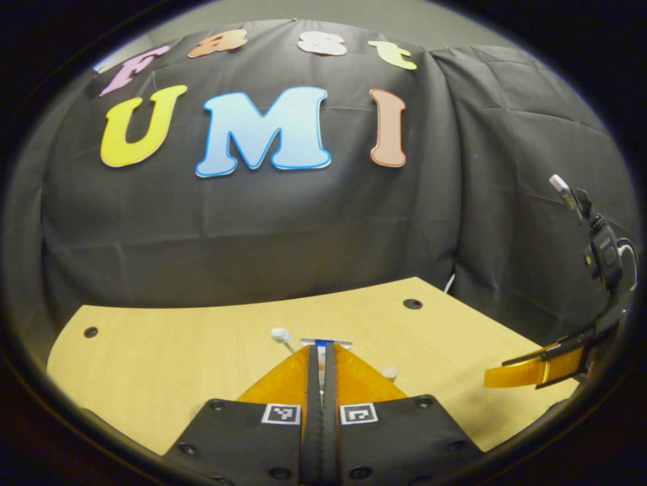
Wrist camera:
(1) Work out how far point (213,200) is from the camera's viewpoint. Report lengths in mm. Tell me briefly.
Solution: Point (213,200) is at a depth of 565 mm.
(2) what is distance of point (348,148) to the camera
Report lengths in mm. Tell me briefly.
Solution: The z-distance from the camera to point (348,148) is 676 mm.
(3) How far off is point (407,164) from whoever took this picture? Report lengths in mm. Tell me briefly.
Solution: Seen from the camera, point (407,164) lies at a depth of 766 mm.
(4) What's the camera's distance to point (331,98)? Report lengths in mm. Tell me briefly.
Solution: Along the camera's viewing axis, point (331,98) is 630 mm out.
